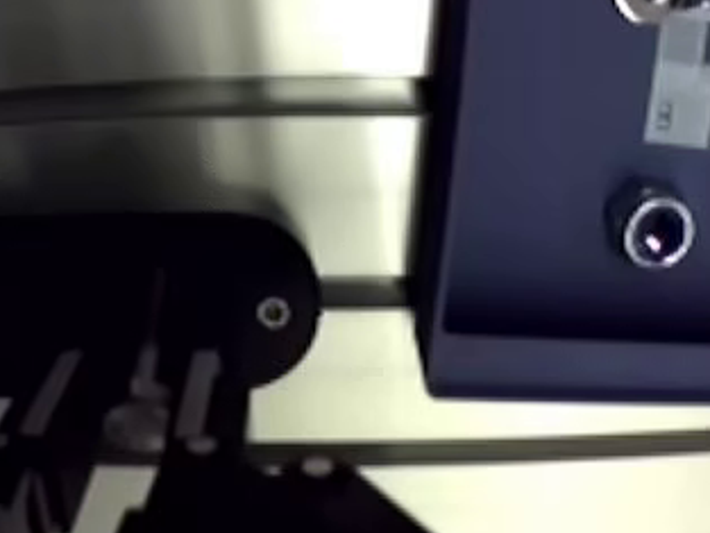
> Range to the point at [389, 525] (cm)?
Approximately 11.7 centimeters
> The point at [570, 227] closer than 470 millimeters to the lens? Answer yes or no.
Yes
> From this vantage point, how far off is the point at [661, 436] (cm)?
Approximately 24.8 centimeters
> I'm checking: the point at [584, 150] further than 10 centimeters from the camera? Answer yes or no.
Yes
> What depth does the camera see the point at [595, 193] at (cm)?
Approximately 20.1 centimeters
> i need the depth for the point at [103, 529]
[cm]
Approximately 24.7 centimeters
